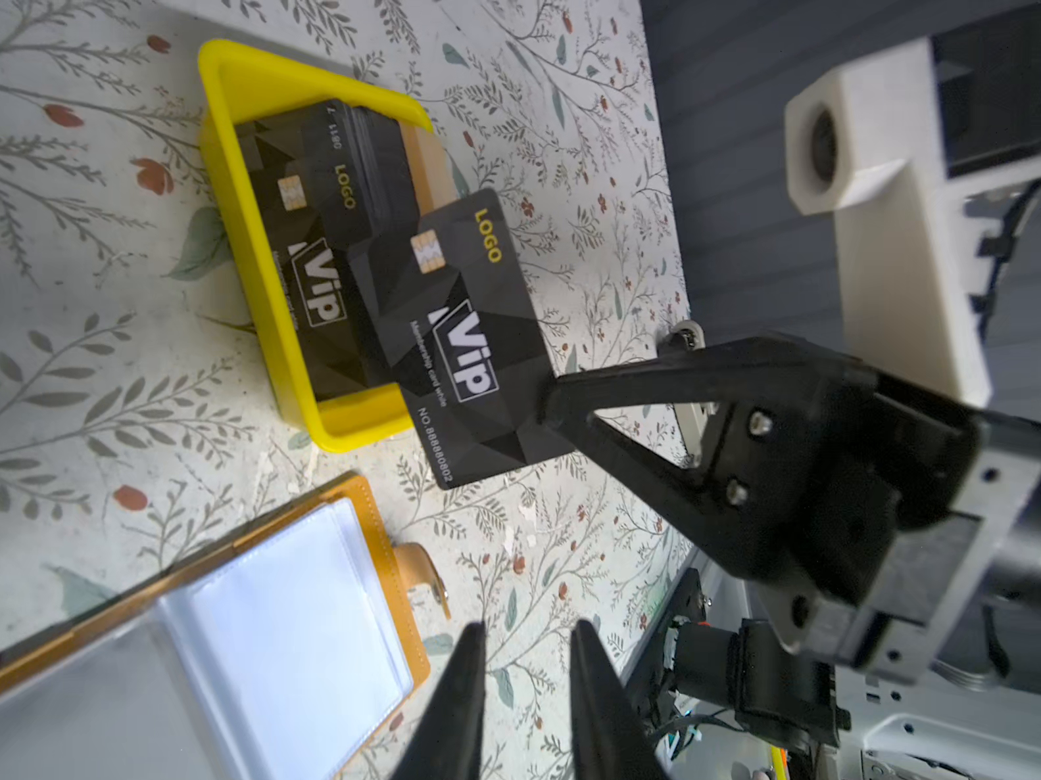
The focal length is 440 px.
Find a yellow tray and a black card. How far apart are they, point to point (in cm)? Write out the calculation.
Yellow tray: pixel (256, 83), depth ≈ 15.2 cm
Black card: pixel (440, 283), depth ≈ 14.4 cm
Offset across the image ≈ 9.3 cm
Depth offset = 15.2 - 14.4 = 0.8 cm
Total distance = sqrt(offset across the image^2 + depth offset^2) = sqrt(9.3^2 + 0.8^2) = 9.3 cm
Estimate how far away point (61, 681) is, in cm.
12.4
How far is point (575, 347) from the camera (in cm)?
36.9
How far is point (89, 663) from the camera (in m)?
0.129
